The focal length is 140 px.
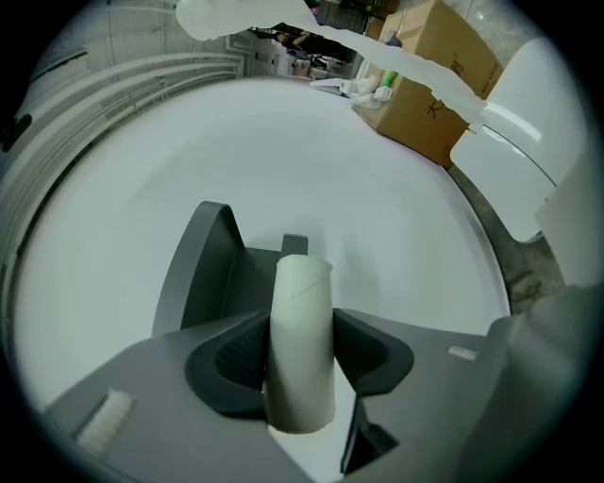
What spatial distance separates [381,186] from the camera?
1.062 ft

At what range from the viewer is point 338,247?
21.5 centimetres

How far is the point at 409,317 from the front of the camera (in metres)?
0.179

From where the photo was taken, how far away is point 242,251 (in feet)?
0.575

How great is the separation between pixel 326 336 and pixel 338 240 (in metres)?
0.159

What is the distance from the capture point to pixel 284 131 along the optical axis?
15.41 inches

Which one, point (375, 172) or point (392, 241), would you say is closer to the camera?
point (392, 241)

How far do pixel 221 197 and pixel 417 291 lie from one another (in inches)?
15.02

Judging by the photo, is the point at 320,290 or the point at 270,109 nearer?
the point at 320,290

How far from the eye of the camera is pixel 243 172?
26.3cm

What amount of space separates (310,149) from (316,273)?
0.370 metres

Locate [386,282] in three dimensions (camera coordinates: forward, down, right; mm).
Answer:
(202, 68, 134)

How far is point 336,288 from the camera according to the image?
18.5cm

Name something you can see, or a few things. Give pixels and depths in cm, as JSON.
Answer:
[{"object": "bare old tube", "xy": [302, 302], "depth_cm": 8.4}]

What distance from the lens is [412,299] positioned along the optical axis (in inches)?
7.66

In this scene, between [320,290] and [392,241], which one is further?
[392,241]

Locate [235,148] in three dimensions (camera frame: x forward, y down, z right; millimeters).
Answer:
(306, -232, -167)

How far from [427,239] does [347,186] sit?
0.224m
